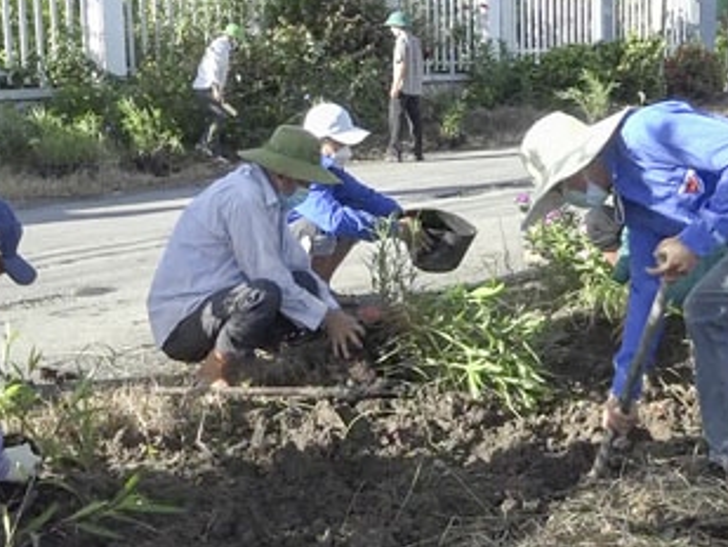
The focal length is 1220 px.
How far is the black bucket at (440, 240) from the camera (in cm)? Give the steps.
Endpoints: (406, 209), (456, 269)
Actual span ≈ 31.5 cm
Span in pixels = √((456 - 406)² + (269 - 209)²) = 78 px
Distance from the camera = focal length × actual span / span in pixels = 1220 × 31.5 / 78 = 492.7 cm
